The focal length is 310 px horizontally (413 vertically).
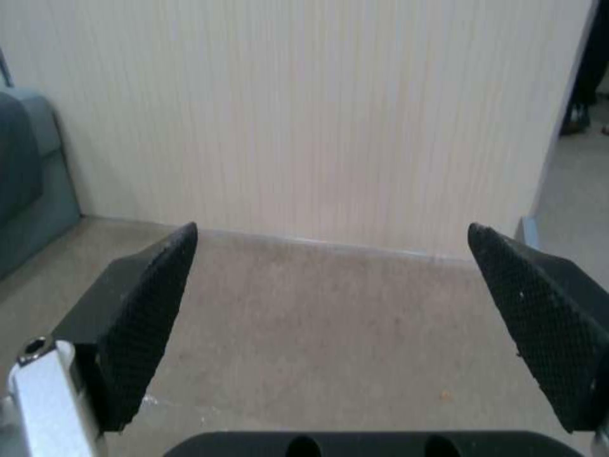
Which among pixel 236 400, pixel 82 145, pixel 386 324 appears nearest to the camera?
pixel 236 400

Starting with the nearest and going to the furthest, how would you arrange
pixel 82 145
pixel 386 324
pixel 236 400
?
pixel 236 400 < pixel 386 324 < pixel 82 145

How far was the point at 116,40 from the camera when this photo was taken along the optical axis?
71.1 centimetres

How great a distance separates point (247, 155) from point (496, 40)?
21.84 inches

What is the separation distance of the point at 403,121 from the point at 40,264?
36.30 inches

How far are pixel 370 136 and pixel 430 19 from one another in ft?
0.662

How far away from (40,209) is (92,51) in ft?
1.124

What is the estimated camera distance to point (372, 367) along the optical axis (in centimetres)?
55.3

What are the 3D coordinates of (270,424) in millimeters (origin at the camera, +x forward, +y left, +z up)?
(487, 56, -230)

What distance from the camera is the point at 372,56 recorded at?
0.624 m

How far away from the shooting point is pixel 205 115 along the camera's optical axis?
0.749 meters

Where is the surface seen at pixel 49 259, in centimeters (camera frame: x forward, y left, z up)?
(79.1, 66.1, -5.8)

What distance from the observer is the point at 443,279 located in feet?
2.407

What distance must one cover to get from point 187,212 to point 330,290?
0.459m

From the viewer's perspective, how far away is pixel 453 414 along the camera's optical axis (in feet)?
1.602

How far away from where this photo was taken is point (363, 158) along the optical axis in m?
0.718

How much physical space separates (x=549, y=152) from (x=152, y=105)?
0.902 metres

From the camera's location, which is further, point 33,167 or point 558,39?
point 33,167

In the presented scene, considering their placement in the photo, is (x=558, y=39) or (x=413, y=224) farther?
(x=413, y=224)

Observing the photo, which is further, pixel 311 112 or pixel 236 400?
pixel 311 112

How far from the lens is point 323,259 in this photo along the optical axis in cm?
79.0

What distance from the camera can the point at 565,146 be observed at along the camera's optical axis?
4.833 ft

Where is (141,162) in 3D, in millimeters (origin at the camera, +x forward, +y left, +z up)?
(843, 451, 138)
